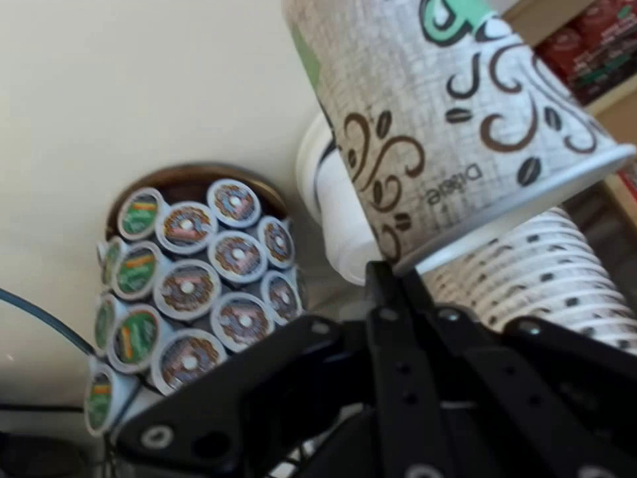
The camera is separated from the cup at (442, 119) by 13.0 cm.
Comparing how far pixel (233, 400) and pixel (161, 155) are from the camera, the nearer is pixel (233, 400).
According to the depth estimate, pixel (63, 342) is 65.5 cm from the camera.
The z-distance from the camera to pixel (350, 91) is 14.7 cm.
